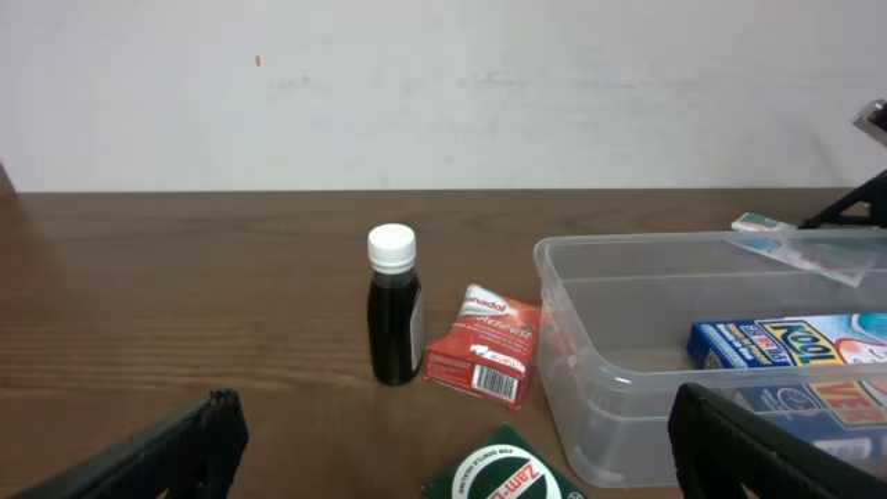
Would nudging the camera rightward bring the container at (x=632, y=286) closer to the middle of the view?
yes
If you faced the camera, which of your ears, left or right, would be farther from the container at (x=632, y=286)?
right
